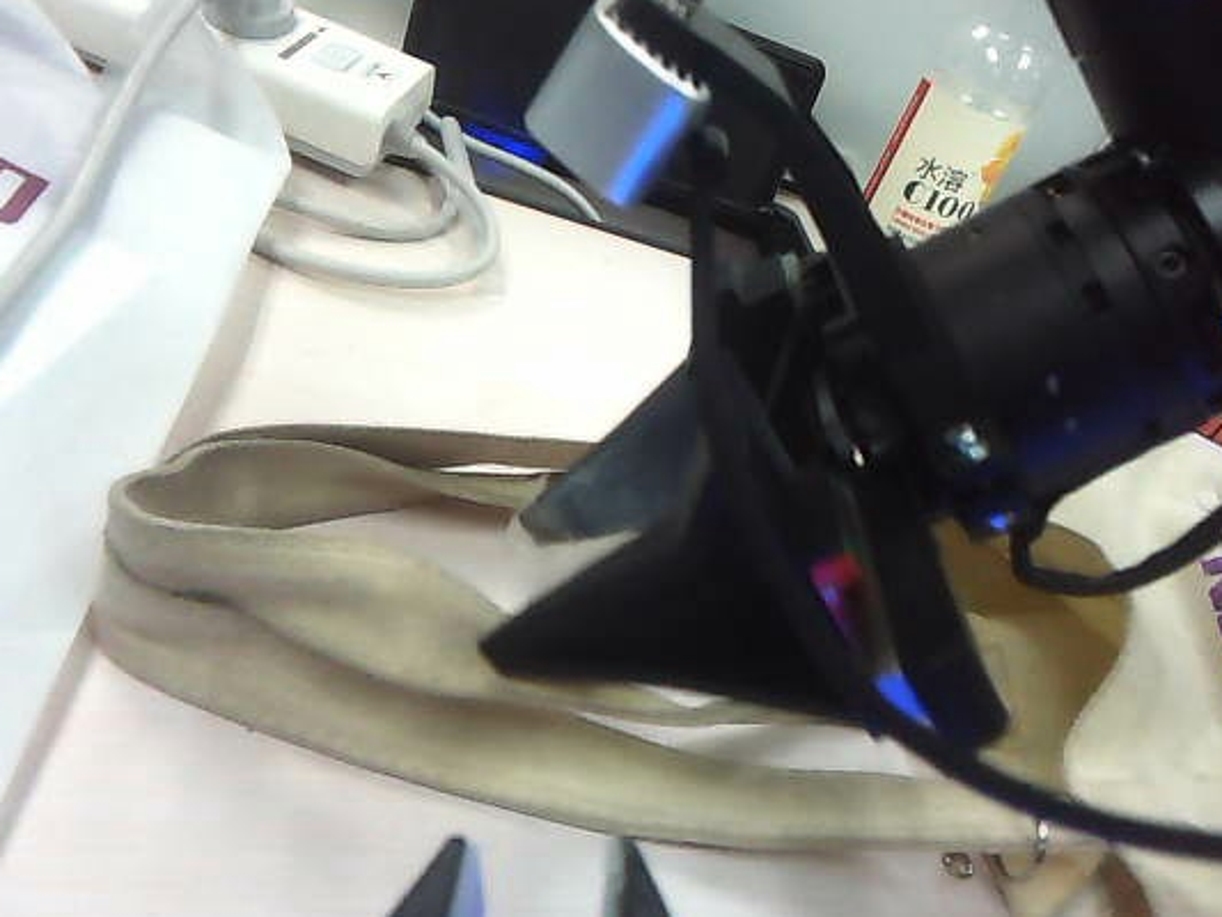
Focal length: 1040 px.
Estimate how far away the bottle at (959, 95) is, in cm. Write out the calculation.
Actual span ≈ 6.1 cm
Edge pixels: (924, 76), (1023, 130)
Apparent span = sqrt((1023 - 924)^2 + (130 - 76)^2) = 113 px
Distance = focal length * actual span / apparent span = 1040 * 6.1 / 113 = 56.1 cm
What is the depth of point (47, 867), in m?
0.199
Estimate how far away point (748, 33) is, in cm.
60.9
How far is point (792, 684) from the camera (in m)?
0.195
